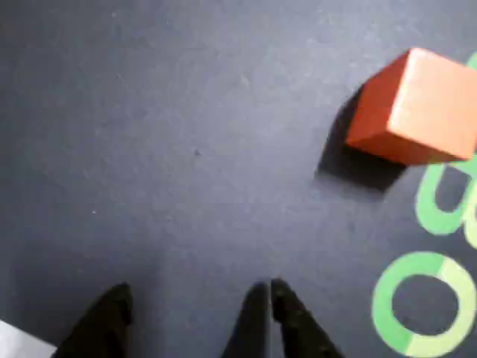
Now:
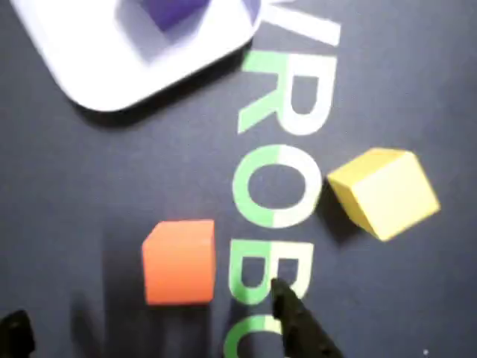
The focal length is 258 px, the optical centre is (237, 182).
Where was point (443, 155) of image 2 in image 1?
out of view
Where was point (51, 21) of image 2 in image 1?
out of view
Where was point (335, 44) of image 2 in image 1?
out of view
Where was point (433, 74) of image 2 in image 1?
out of view
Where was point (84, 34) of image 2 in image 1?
out of view
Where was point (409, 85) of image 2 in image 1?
out of view
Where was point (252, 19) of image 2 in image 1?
out of view
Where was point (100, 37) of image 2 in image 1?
out of view
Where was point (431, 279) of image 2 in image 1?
out of view
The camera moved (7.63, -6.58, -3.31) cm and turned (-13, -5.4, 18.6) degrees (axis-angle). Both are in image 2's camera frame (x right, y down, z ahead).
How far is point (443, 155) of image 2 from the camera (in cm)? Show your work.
In image 1: out of view, so can't triangulate
Depth ~ 12.5 cm
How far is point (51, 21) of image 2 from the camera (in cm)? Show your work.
In image 1: out of view, so can't triangulate
Depth ~ 10.6 cm
